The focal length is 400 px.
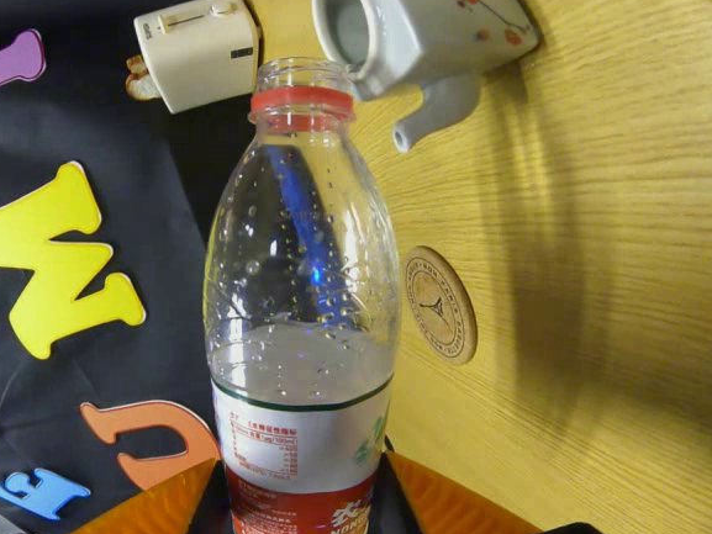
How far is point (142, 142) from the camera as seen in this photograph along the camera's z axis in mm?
551

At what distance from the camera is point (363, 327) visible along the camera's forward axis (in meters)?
0.098

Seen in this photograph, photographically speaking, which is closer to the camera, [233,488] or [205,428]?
[233,488]

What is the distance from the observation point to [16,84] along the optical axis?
1.490 ft

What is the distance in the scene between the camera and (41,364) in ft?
1.898

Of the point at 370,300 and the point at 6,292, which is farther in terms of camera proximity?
the point at 6,292

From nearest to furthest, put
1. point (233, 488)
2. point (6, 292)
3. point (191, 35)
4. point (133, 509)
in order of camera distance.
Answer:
point (133, 509)
point (233, 488)
point (191, 35)
point (6, 292)

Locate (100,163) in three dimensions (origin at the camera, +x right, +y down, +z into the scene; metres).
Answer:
(-0.416, -0.209, 0.537)

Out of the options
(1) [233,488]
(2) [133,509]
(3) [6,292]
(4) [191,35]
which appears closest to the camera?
(2) [133,509]

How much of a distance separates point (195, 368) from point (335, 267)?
659 mm

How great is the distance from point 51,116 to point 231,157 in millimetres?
358

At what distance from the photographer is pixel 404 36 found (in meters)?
0.085

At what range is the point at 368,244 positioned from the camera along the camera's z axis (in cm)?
9.9

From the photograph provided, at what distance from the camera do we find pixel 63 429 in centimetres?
60.7

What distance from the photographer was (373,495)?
0.120m

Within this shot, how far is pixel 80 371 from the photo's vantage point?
1.979 ft

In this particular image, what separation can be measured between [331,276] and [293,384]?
31mm

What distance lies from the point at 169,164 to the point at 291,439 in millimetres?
606

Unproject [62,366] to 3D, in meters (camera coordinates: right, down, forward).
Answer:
(-0.572, 0.214, 0.592)

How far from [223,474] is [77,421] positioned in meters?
0.774

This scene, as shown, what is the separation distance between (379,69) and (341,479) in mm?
134

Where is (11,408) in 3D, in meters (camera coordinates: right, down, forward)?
(-0.753, 0.342, 0.565)

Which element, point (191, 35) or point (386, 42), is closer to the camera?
point (386, 42)
